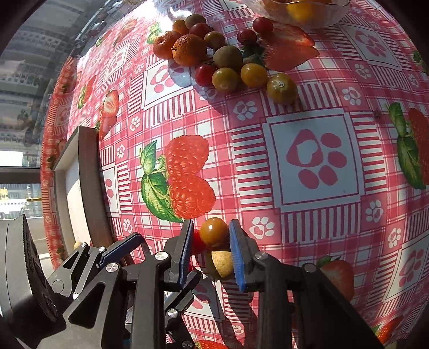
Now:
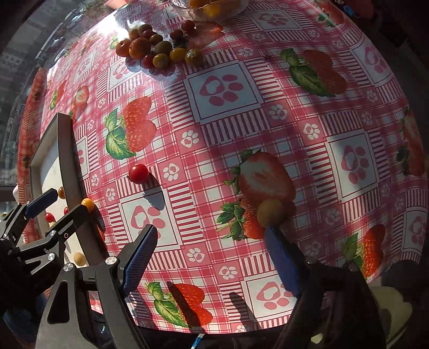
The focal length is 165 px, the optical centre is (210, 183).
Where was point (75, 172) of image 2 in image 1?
[102, 203]
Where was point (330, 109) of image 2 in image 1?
[418, 207]
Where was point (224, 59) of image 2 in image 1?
[324, 102]
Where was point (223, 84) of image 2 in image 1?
[321, 150]
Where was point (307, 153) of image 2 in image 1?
[380, 263]
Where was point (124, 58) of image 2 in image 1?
[165, 61]
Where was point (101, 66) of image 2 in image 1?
[135, 66]
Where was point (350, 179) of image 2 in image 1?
[399, 283]
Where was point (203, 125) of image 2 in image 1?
[284, 213]
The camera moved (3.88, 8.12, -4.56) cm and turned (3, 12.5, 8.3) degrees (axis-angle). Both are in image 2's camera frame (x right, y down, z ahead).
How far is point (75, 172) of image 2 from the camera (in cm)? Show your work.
Match in image 1: (102, 203)
Lens distortion: too large to triangulate
Depth ≈ 20.3 cm
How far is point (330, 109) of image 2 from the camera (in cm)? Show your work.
Match in image 1: (418, 207)
Lens distortion: too large to triangulate
Depth ≈ 13.3 cm
